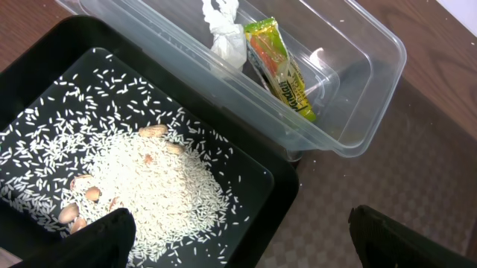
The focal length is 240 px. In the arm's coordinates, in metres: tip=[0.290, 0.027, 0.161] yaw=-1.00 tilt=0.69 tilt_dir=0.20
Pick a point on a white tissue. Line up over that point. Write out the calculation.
White tissue: at (229, 47)
Where the gripper would land: (193, 194)
Gap right in the picture ≈ 0.027 m
Gap up in the picture ≈ 0.151 m
Picture right, in the arm's axes = (cos(yaw), sin(yaw)) = (cos(-1.00), sin(-1.00)) = (0.540, -0.841)
Picture up, in the arm's axes = (-sin(yaw), cos(yaw)) = (0.841, 0.540)
Move = gap right * picture right + gap up * picture up = 0.027 * (0.540, -0.841) + 0.151 * (0.841, 0.540) = (0.142, 0.059) m
New position = tip + move = (0.290, 0.027) + (0.142, 0.059) = (0.432, 0.086) m
Distance to move = sqrt(0.142^2 + 0.059^2) = 0.154 m
Lined up before the move (within 0.02 m)? 0.154 >= 0.02, so no
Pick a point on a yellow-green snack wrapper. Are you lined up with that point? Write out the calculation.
Yellow-green snack wrapper: at (272, 59)
Where the gripper would land: (193, 194)
Gap right in the picture ≈ 0.080 m
Gap up in the picture ≈ 0.151 m
Picture right, in the arm's axes = (cos(yaw), sin(yaw)) = (cos(-1.00), sin(-1.00)) = (0.540, -0.841)
Picture up, in the arm's axes = (-sin(yaw), cos(yaw)) = (0.841, 0.540)
Move = gap right * picture right + gap up * picture up = 0.080 * (0.540, -0.841) + 0.151 * (0.841, 0.540) = (0.170, 0.014) m
New position = tip + move = (0.290, 0.027) + (0.170, 0.014) = (0.460, 0.041) m
Distance to move = sqrt(0.170^2 + 0.014^2) = 0.171 m
Lined up (within 0.02 m)? 0.171 >= 0.02, so no
